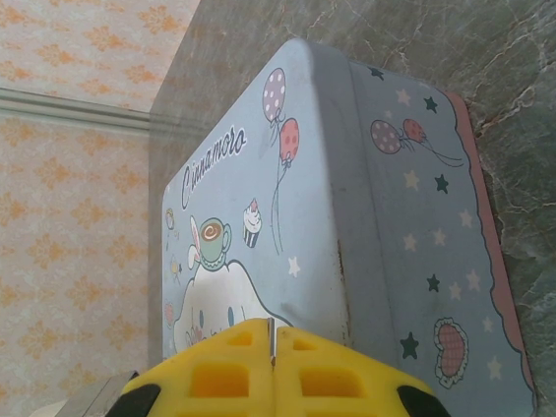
Checking pixel (123, 219) against pixel (513, 341), the farther from the camera turns out to be pixel (123, 219).
Of pixel (433, 44) and pixel (300, 29), the one with the larger depth is pixel (300, 29).
The camera depth at pixel (143, 93) is 0.694 m.
In camera coordinates, pixel (453, 32) has a depth of 0.153 m.
The camera depth at pixel (363, 351) is 0.093 m.
